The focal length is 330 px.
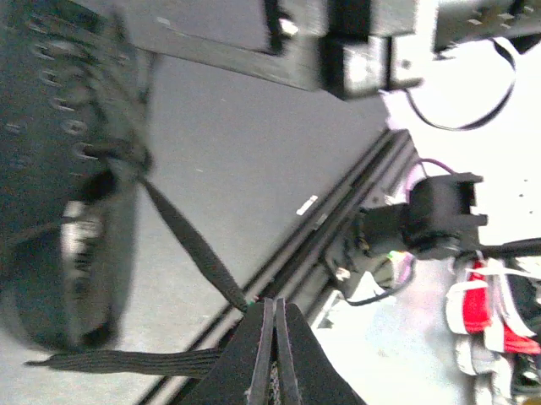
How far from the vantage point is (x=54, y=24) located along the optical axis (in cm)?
18.5

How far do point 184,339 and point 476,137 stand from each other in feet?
2.03

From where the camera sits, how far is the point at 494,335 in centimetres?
57.7

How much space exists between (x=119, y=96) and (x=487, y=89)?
59.3cm

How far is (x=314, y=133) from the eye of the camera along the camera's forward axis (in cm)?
42.9

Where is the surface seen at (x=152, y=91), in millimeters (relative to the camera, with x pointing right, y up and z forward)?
(-98, 94, 273)

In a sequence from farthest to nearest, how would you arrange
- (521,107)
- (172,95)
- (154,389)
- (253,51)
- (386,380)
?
(521,107)
(386,380)
(172,95)
(154,389)
(253,51)

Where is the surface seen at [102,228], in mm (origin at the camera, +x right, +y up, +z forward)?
(-94, -13, 185)

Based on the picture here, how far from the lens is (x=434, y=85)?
0.60 m

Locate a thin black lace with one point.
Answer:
(193, 241)

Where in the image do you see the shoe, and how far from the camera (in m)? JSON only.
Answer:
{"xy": [59, 169], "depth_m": 0.167}

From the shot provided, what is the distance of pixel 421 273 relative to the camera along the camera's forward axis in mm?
575

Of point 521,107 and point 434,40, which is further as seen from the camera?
point 521,107

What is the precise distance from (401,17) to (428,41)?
0.040 feet

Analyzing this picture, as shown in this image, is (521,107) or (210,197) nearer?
(210,197)

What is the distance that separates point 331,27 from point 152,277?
204 millimetres

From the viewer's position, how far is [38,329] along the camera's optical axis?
178 mm

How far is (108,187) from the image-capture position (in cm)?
18.2

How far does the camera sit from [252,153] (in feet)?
1.12
